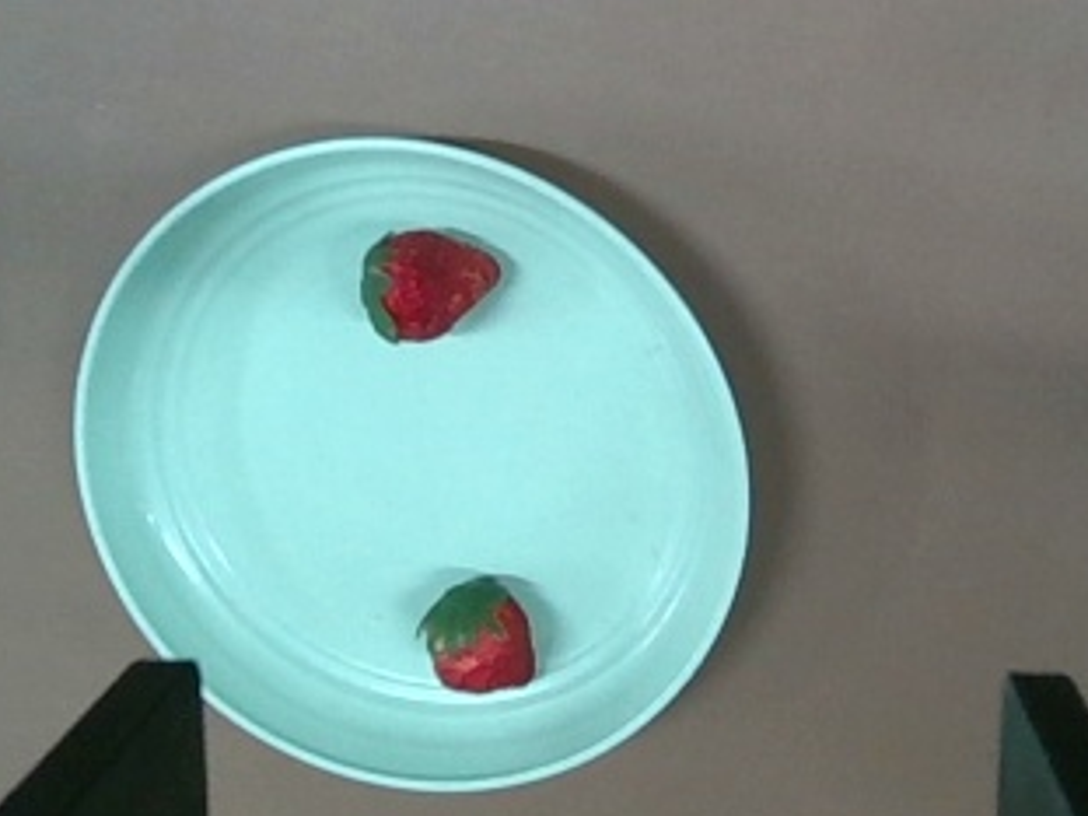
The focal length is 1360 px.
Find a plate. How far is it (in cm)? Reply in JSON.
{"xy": [295, 474], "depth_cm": 41.5}
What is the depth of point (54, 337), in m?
0.419
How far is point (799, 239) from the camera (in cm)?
38.0
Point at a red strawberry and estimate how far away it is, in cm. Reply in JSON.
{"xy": [481, 632], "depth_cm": 39.3}
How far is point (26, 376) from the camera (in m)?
0.423
